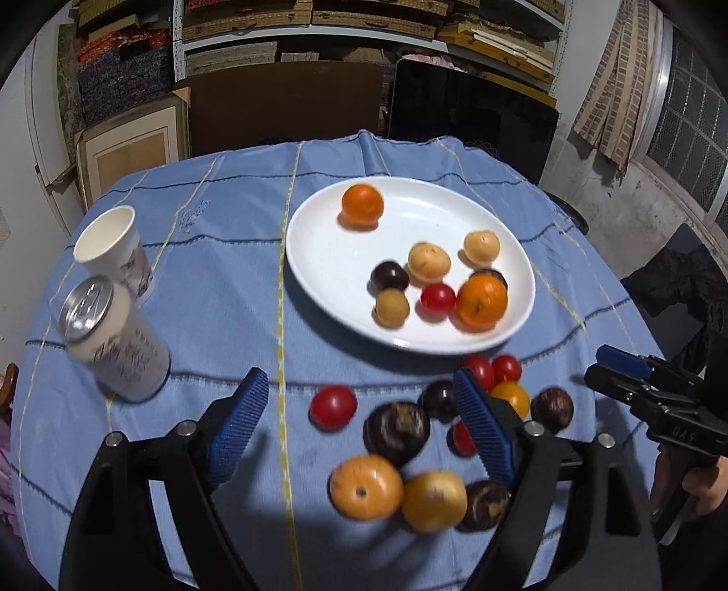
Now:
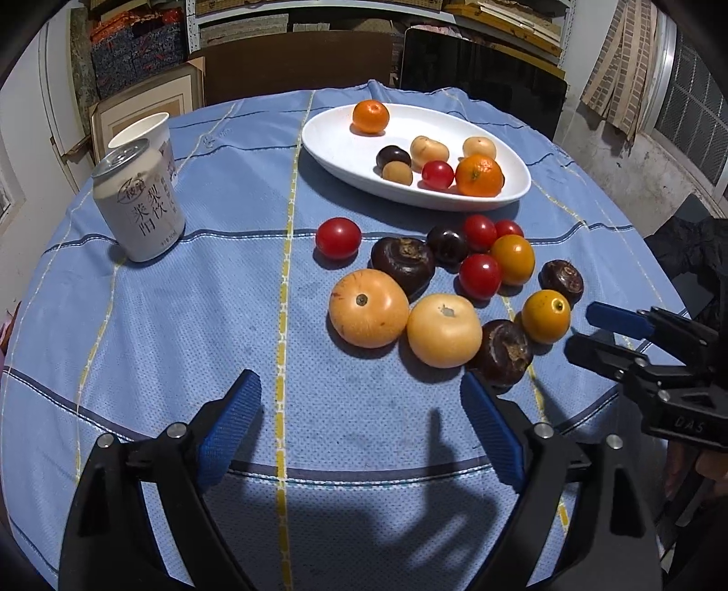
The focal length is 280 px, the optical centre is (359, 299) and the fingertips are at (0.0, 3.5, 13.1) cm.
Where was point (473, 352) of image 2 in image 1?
[458, 521]
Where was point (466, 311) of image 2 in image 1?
[455, 493]
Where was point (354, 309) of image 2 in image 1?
[355, 501]
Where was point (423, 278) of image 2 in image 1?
[418, 450]
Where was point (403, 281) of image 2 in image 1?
[398, 458]
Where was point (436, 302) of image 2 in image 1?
[428, 483]
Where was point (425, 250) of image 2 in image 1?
[421, 416]
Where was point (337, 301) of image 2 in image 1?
[338, 490]
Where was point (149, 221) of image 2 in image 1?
[133, 375]
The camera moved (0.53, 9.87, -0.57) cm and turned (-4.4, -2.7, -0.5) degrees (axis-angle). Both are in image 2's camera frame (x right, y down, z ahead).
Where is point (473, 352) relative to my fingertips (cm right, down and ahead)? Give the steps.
Match in image 1: (458, 521)
Lens distortion: too large to triangulate
Estimated depth ≈ 13.6 cm
Right of the camera ≈ 5.9 cm
Down from the camera ≈ 2.8 cm
From the fingertips = (right, down, depth) - fingertips = (5.9, 2.8, 13.6) - (0.0, 3.5, 13.1) = (5.9, -0.7, 0.5) cm
Between the fingers? no
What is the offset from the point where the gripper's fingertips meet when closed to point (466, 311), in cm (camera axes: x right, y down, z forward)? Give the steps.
Match in image 1: (455, 493)
Lens distortion: too large to triangulate
Estimated depth ≈ 14.0 cm
Right of the camera ≈ 5.6 cm
Down from the camera ≈ 0.6 cm
From the fingertips = (right, down, depth) - fingertips = (5.6, 0.6, 14.0) - (0.0, 3.5, 13.1) = (5.6, -2.9, 0.9) cm
Between the fingers? no
